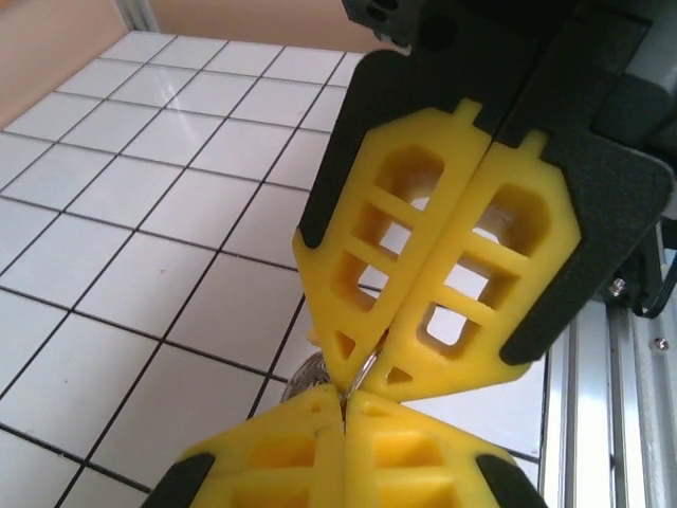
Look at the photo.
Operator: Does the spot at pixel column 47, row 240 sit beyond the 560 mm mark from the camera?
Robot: No.
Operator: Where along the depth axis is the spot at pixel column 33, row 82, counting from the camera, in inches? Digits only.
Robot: 24.7
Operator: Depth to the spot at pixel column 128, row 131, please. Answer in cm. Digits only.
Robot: 54.0
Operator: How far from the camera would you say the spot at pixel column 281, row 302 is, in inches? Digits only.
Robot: 14.4
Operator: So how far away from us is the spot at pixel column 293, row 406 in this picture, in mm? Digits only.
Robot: 80
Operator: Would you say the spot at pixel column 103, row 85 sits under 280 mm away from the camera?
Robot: No.
